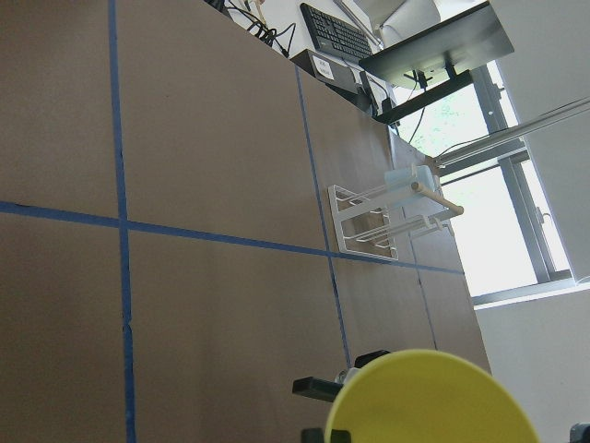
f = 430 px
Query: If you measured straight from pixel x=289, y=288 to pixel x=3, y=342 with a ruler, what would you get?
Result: ~37.5 cm
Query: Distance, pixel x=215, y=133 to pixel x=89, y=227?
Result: ~24.8 cm
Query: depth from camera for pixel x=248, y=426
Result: ~50.0 cm
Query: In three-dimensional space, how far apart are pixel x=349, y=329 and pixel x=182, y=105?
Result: ~44.9 cm
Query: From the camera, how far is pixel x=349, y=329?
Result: ~73.9 cm
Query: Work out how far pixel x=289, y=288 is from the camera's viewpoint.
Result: ~63.8 cm
